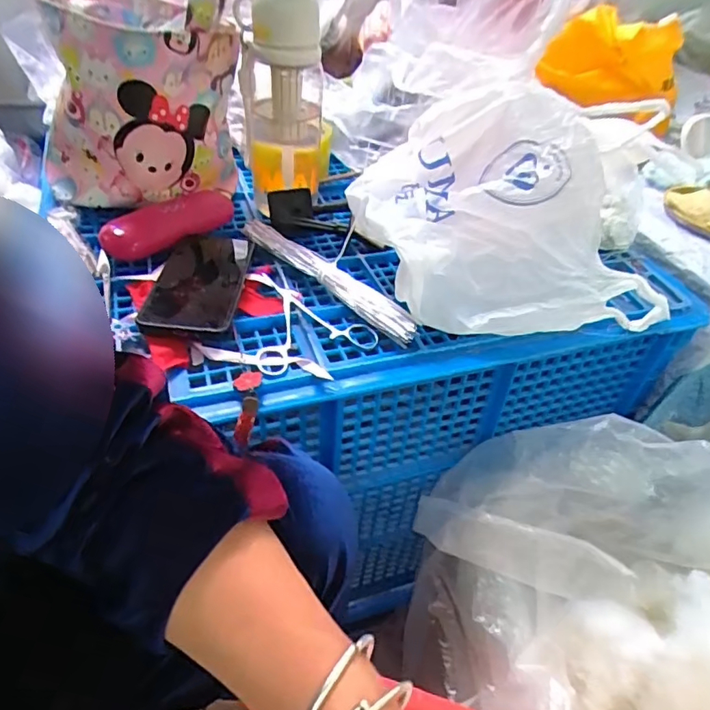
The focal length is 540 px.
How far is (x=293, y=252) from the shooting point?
1.848ft

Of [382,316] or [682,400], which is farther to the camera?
[682,400]

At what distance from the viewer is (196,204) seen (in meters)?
0.583

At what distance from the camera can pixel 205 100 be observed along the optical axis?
22.23 inches

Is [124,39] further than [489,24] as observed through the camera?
No

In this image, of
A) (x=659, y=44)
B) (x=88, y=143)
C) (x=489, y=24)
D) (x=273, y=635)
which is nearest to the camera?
(x=273, y=635)

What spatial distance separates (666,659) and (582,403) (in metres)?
0.256

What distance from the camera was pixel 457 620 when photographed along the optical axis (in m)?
0.510

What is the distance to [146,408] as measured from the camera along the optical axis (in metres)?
0.308

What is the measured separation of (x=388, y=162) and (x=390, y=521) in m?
0.407

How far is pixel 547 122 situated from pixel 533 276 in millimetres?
139

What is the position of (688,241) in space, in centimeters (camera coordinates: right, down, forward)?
(40.5, -13.8, 65.5)

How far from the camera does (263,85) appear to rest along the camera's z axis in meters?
0.603

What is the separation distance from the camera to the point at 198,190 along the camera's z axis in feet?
1.974

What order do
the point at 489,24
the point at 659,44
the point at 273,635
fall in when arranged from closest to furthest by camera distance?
the point at 273,635 < the point at 489,24 < the point at 659,44

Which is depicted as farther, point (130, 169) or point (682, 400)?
point (682, 400)

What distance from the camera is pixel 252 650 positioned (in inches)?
9.65

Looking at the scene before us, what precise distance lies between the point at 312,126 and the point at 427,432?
38.2 centimetres

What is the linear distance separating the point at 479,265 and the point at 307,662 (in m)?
0.378

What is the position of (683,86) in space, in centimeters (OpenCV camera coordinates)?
(70.3, -57.4, 115.2)

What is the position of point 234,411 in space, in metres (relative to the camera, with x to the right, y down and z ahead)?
(-0.094, 0.044, 0.417)

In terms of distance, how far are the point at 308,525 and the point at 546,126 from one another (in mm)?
396

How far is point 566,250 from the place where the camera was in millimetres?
482
